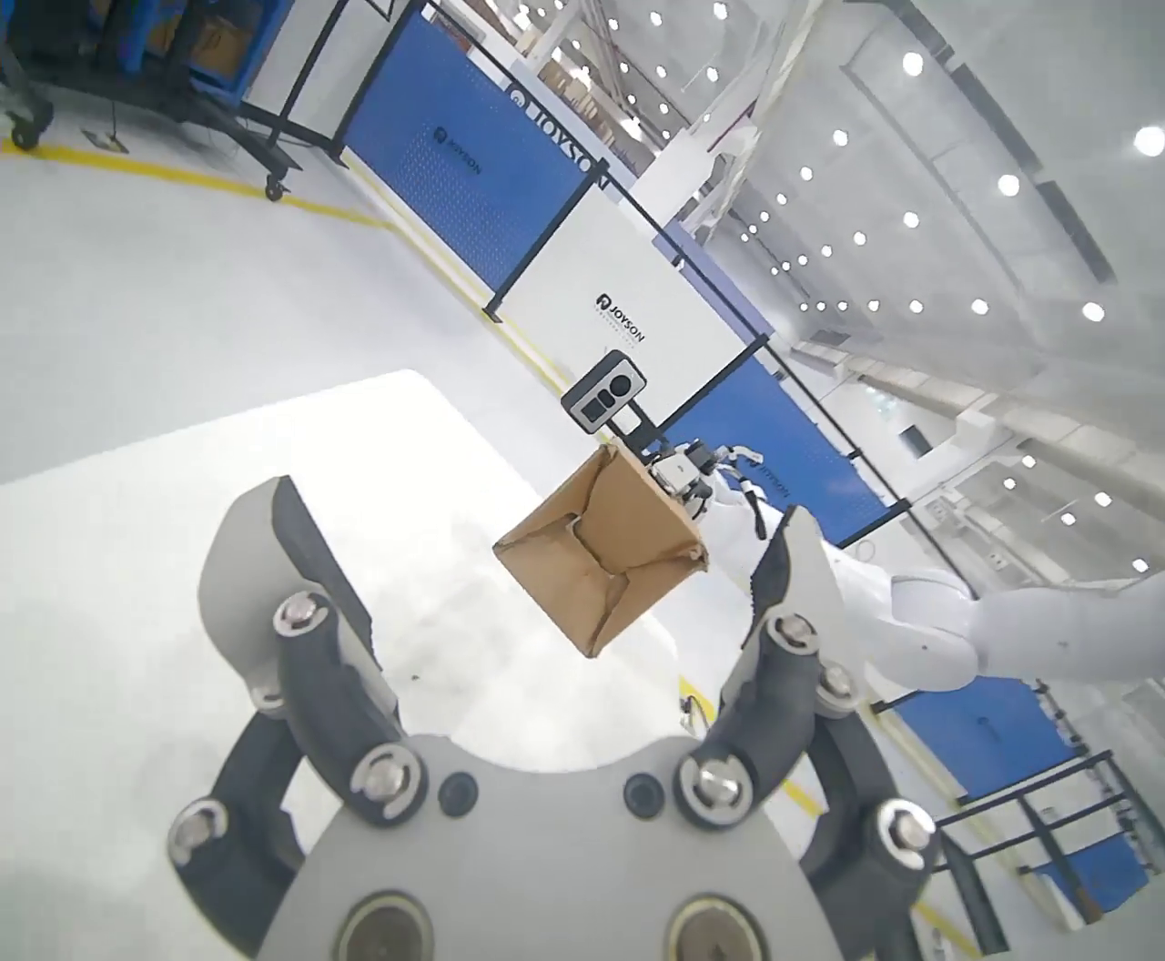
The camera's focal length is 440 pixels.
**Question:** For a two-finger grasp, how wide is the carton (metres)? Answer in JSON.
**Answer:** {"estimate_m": 0.087}

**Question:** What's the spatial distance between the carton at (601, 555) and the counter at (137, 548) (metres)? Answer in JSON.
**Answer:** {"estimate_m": 0.281}

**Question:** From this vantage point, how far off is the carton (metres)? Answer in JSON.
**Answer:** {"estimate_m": 0.237}

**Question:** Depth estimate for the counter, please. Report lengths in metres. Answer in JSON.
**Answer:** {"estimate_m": 0.253}

